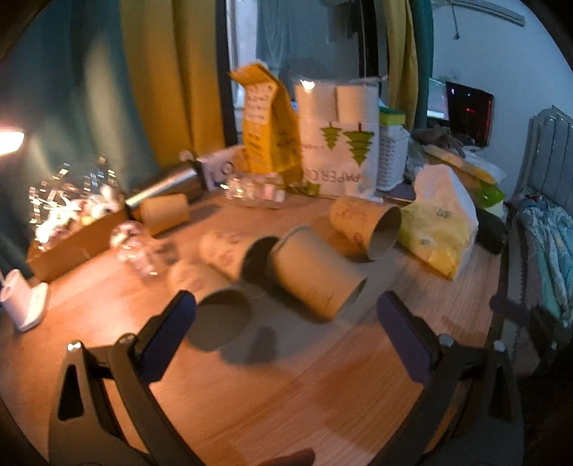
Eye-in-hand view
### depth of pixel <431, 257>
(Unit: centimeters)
I'd say 24.1 centimeters.

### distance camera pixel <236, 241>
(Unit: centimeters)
About 22.3 centimeters.

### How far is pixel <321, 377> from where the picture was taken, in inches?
About 6.4 inches.

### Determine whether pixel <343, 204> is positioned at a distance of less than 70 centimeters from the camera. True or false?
True.

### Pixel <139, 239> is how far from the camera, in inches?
The camera is 10.3 inches from pixel <139, 239>.

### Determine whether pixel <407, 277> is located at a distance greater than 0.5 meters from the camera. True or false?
False.

